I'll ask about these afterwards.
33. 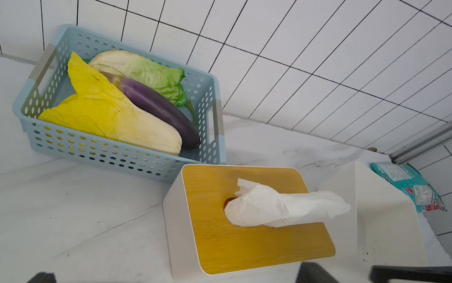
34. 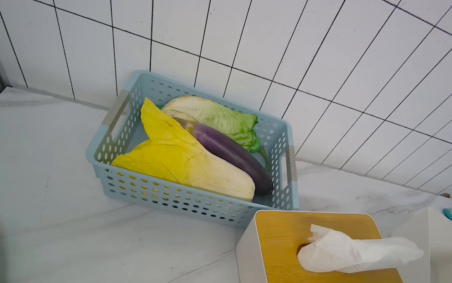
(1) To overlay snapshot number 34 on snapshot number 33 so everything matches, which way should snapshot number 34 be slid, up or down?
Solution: up
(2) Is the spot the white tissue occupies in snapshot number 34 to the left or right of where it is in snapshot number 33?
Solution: right
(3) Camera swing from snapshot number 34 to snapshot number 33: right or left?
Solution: right
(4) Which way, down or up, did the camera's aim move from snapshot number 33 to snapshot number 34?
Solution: up
